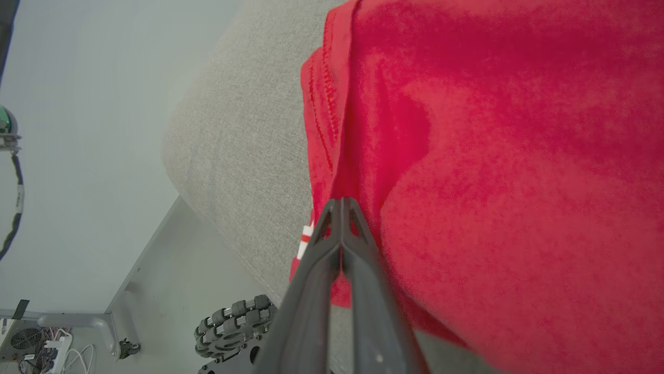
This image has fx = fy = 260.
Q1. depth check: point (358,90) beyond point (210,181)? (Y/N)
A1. N

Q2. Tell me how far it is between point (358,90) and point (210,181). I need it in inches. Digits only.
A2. 7.8

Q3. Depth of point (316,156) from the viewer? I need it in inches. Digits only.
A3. 5.4

